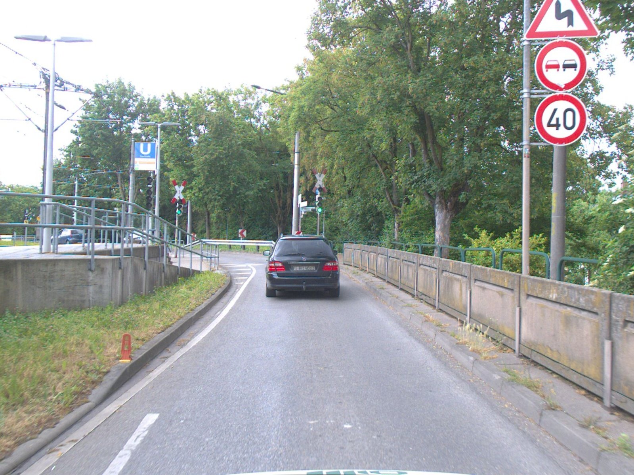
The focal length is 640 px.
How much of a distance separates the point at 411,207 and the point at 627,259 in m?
18.6

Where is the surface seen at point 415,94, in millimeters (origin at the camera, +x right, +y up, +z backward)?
(3004, 4170, -19409)

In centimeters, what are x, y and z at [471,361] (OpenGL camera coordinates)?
(181, -138, -747)

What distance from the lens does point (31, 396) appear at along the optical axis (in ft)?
17.6

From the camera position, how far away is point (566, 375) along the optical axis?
20.4 feet

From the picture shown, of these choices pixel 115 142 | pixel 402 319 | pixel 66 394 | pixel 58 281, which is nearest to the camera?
pixel 66 394

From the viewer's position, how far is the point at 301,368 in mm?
7250

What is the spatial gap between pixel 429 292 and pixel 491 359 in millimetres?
5366

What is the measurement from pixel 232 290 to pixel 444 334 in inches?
347

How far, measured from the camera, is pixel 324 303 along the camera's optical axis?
13892 mm

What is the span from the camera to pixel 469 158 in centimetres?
2044

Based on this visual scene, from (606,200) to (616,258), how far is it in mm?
858

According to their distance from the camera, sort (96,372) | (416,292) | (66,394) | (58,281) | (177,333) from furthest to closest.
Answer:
(416,292) > (58,281) > (177,333) > (96,372) > (66,394)

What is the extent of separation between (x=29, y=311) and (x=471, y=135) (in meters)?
15.4

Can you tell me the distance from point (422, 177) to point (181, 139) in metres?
30.7

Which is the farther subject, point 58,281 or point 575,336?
point 58,281

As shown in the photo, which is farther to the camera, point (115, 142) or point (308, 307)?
point (115, 142)

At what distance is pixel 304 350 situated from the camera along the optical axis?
8.31 m

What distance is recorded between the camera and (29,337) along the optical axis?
763cm

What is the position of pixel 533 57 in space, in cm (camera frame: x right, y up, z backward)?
(257, 203, -753)

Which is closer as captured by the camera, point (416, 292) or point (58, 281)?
point (58, 281)

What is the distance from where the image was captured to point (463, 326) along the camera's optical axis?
27.6 ft

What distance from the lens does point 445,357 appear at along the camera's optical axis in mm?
7967
